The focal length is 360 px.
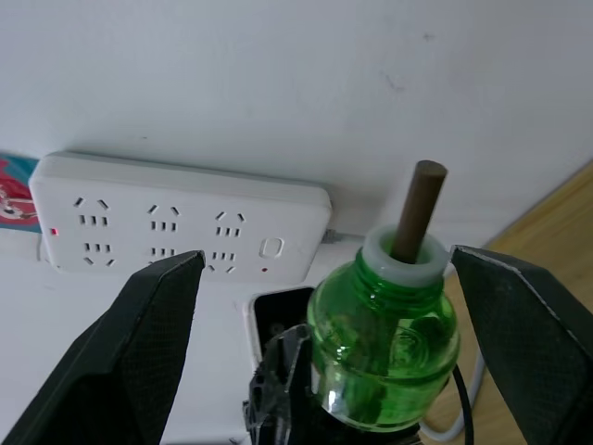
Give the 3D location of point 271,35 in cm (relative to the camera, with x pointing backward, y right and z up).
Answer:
(-18.6, -1.2, 9.8)

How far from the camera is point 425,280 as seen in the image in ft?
0.29

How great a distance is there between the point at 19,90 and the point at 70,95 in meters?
0.03

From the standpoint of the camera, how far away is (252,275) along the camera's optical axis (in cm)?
29.1

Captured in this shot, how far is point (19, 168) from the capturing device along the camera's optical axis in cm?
23.0

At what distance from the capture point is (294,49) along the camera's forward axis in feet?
0.64

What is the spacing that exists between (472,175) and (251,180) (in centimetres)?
17.1

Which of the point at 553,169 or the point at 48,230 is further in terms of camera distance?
the point at 553,169

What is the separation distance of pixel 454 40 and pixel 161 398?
22.1 centimetres

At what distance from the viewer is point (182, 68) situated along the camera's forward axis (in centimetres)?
19.4

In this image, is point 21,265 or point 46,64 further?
point 21,265

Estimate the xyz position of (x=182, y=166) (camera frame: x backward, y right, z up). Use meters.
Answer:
(-0.246, -0.077, 0.040)

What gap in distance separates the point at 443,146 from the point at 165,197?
0.632ft

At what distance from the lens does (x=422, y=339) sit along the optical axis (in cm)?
9.5

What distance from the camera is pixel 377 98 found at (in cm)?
22.1

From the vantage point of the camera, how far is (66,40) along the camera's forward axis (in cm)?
17.6

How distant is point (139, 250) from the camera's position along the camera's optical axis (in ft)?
0.83

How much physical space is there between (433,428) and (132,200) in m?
0.35

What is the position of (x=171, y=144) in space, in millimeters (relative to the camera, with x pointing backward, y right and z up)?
(-230, -79, 51)

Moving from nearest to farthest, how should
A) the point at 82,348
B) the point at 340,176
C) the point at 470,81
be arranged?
the point at 82,348, the point at 470,81, the point at 340,176

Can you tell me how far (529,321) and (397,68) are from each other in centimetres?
17.7

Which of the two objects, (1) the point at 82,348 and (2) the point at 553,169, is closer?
(1) the point at 82,348

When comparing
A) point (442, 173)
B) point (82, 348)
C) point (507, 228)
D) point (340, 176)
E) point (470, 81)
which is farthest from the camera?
point (507, 228)
